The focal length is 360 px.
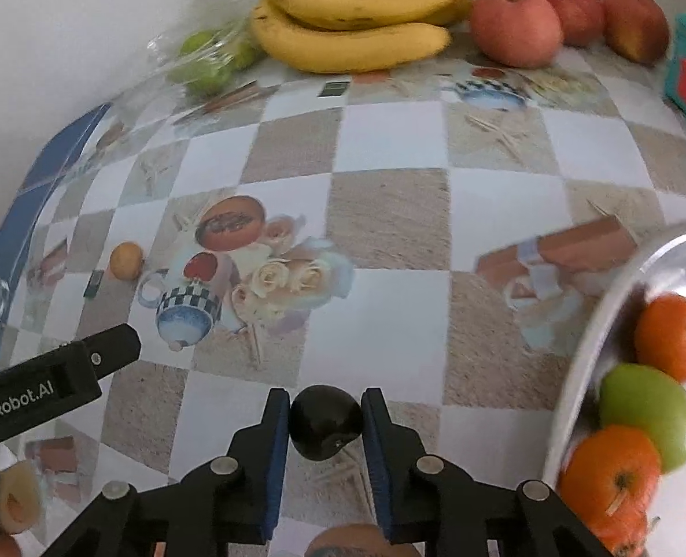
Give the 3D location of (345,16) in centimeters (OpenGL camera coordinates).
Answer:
(0.6, 20.0, -21.5)

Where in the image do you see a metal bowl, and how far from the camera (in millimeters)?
(598, 319), 106 millimeters

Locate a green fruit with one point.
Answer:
[648, 418]

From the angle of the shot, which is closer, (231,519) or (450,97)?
(231,519)

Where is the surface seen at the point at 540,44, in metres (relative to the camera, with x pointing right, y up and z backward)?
(0.141, 0.168, -0.181)

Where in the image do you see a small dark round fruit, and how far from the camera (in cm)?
(323, 419), 11.1 cm

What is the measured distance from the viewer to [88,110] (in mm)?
454

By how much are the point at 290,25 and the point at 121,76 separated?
343mm

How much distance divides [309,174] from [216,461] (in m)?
0.176

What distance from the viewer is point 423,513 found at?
0.066 meters

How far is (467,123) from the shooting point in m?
0.197

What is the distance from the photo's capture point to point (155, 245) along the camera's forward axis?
0.230 meters

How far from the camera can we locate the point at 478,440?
0.129 m

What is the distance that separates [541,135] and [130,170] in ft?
1.106

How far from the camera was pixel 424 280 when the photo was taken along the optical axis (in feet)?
0.540

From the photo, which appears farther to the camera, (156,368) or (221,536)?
(156,368)

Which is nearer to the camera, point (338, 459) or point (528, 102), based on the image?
point (338, 459)

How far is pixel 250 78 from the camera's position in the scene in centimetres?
29.9

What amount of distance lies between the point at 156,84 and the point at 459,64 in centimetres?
27.8

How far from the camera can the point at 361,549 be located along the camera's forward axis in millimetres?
119
